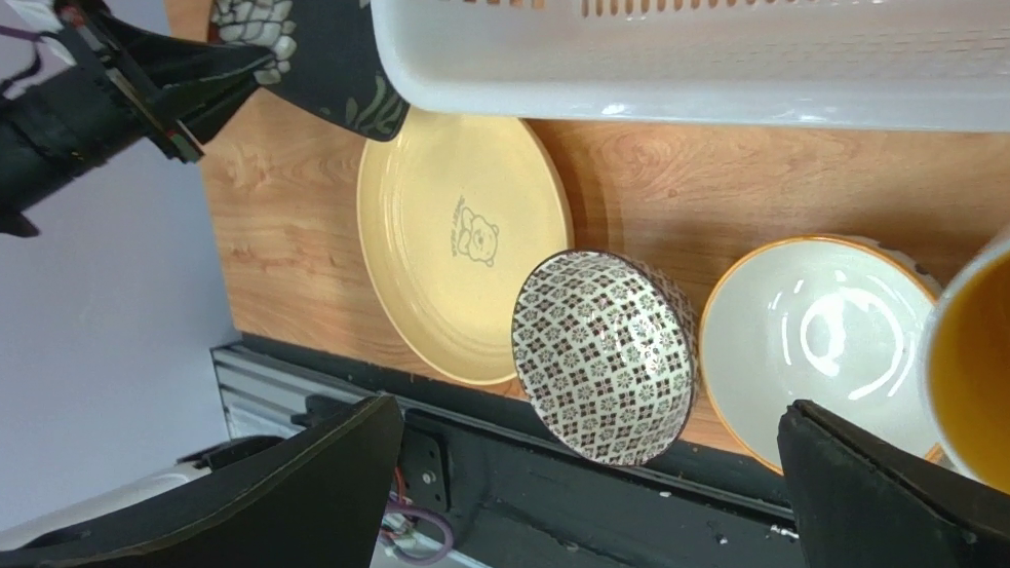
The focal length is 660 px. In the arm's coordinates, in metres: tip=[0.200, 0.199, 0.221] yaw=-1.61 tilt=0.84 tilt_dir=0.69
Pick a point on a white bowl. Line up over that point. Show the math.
White bowl: pixel (818, 340)
Going straight down, the gripper lands at: (839, 279)
Gap right in the image ≈ -0.009 m
Gap up in the image ≈ -0.031 m
Image right, in the arm's axes = (cos(yaw), sin(yaw)) = (cos(-1.61), sin(-1.61)) = (-0.039, -0.999)
Image up, in the arm's axes = (-sin(yaw), cos(yaw)) = (0.999, -0.039)
Move = gap right * image right + gap up * image up = -0.009 * (-0.039, -0.999) + (-0.031) * (0.999, -0.039) = (-0.031, 0.010) m
New position = tip + move = (0.200, 0.199) + (-0.031, 0.010) = (0.169, 0.209) m
Distance to move = sqrt((-0.031)^2 + 0.010^2) = 0.033 m
Lined up before the move (within 0.02 m)? 0.033 >= 0.02, so no
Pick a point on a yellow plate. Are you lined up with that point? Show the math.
Yellow plate: pixel (457, 232)
Going straight down, the gripper lands at: (839, 279)
Gap right in the image ≈ -0.274 m
Gap up in the image ≈ -0.004 m
Image right, in the arm's axes = (cos(yaw), sin(yaw)) = (cos(-1.61), sin(-1.61)) = (-0.039, -0.999)
Image up, in the arm's axes = (-sin(yaw), cos(yaw)) = (0.999, -0.039)
Move = gap right * image right + gap up * image up = -0.274 * (-0.039, -0.999) + (-0.004) * (0.999, -0.039) = (0.007, 0.274) m
New position = tip + move = (0.200, 0.199) + (0.007, 0.274) = (0.207, 0.473) m
Distance to move = sqrt(0.007^2 + 0.274^2) = 0.274 m
Lined up (within 0.02 m)? 0.274 >= 0.02, so no
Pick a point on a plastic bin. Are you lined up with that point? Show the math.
Plastic bin: pixel (803, 84)
Going straight down, the gripper lands at: (839, 279)
Gap right in the image ≈ 0.007 m, after correcting for the viewing angle (in raw pixels, the point is left of the landing spot)
Gap up in the image ≈ 0.075 m
Image right, in the arm's axes = (cos(yaw), sin(yaw)) = (cos(-1.61), sin(-1.61)) = (-0.039, -0.999)
Image up, in the arm's axes = (-sin(yaw), cos(yaw)) = (0.999, -0.039)
Move = gap right * image right + gap up * image up = 0.007 * (-0.039, -0.999) + 0.075 * (0.999, -0.039) = (0.075, -0.010) m
New position = tip + move = (0.200, 0.199) + (0.075, -0.010) = (0.275, 0.189) m
Distance to move = sqrt(0.075^2 + (-0.010)^2) = 0.076 m
Lined up (within 0.02 m)? 0.076 >= 0.02, so no
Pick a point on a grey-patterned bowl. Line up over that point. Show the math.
Grey-patterned bowl: pixel (607, 355)
Going straight down, the gripper lands at: (839, 279)
Gap right in the image ≈ -0.098 m
Gap up in the image ≈ -0.044 m
Image right, in the arm's axes = (cos(yaw), sin(yaw)) = (cos(-1.61), sin(-1.61)) = (-0.039, -0.999)
Image up, in the arm's axes = (-sin(yaw), cos(yaw)) = (0.999, -0.039)
Move = gap right * image right + gap up * image up = -0.098 * (-0.039, -0.999) + (-0.044) * (0.999, -0.039) = (-0.040, 0.100) m
New position = tip + move = (0.200, 0.199) + (-0.040, 0.100) = (0.160, 0.299) m
Distance to move = sqrt((-0.040)^2 + 0.100^2) = 0.108 m
Lined up before the move (within 0.02 m)? 0.108 >= 0.02, so no
